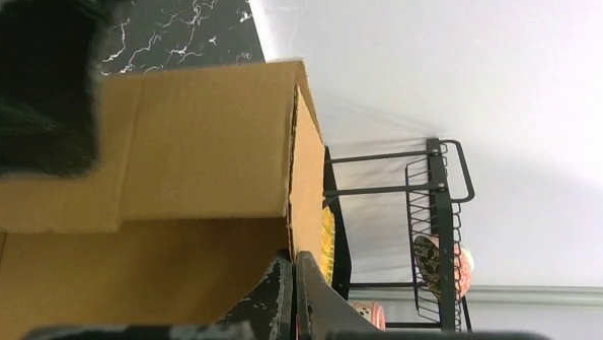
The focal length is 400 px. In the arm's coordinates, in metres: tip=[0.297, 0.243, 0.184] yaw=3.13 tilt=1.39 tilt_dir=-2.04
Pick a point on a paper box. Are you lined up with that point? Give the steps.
Paper box: at (206, 184)
Spot straight below the gripper: (23, 267)
Gap right in the picture ≈ -0.031 m (measured parallel to the ground, though from here the point appears right of the landing spot)
Gap up in the picture ≈ 0.023 m
Picture right, in the arm's axes = (cos(yaw), sin(yaw)) = (cos(3.13), sin(3.13)) = (-1.000, 0.012)
Picture up, in the arm's axes = (-sin(yaw), cos(yaw)) = (-0.012, -1.000)
Move = gap right × picture right + gap up × picture up = -0.031 × (-1.000, 0.012) + 0.023 × (-0.012, -1.000) = (0.031, -0.023) m
Target = tip + move = (0.297, 0.243) + (0.031, -0.023) = (0.328, 0.220) m
Distance to move = √(0.031² + (-0.023)²) = 0.039 m
Lined up (within 0.02 m)? 0.039 ≥ 0.02, so no
